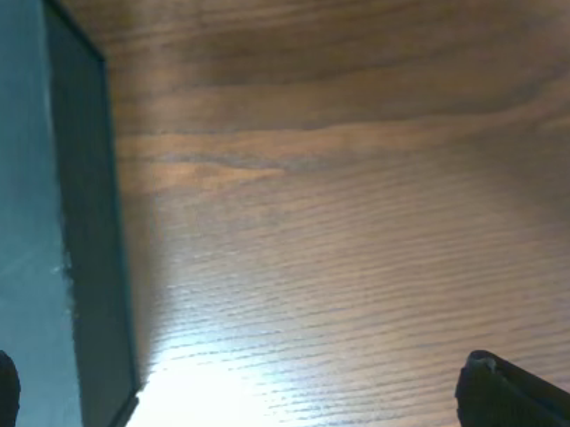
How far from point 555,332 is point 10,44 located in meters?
0.288

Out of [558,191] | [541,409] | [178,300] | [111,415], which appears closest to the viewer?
[541,409]

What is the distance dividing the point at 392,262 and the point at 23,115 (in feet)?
0.614

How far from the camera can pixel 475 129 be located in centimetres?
25.4

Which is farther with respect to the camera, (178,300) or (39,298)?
(178,300)

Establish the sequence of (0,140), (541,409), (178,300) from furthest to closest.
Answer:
1. (178,300)
2. (0,140)
3. (541,409)

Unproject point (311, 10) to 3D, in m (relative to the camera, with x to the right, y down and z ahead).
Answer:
(0.014, -0.108, 0.246)

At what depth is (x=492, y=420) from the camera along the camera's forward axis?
0.088 m

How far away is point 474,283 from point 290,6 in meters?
0.177

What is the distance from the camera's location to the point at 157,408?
0.234m

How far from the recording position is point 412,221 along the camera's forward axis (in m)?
0.249

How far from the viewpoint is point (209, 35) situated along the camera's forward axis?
0.789ft

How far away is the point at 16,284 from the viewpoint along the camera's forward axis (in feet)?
0.484

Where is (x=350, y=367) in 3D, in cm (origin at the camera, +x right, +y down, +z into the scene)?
(3.4, 8.2, 24.5)

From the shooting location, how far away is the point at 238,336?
23.9 cm

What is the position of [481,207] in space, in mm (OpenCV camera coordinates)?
(103, -3, 253)

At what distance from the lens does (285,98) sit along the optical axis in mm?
244

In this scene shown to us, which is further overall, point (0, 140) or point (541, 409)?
point (0, 140)

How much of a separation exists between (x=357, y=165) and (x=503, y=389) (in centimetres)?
17.2

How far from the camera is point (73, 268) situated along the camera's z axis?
15.5cm

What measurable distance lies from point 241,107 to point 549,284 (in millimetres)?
189

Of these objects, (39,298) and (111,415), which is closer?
(39,298)

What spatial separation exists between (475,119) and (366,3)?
0.085 metres
